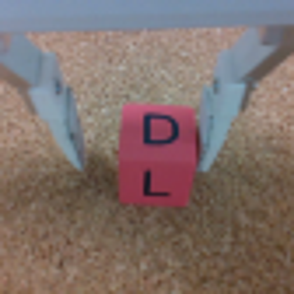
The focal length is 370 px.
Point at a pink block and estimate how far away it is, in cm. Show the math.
Position in the image: (159, 145)
Endpoints: (159, 106), (159, 204)
Span in pixels = 204 − 106 = 98 px
Real span ≈ 4.6 cm
Distance = focal length × real span ÷ span in pixels = 370 × 4.6 ÷ 98 = 17.4 cm
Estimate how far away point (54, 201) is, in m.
0.179
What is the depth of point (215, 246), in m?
0.167
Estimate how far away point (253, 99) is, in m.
0.231
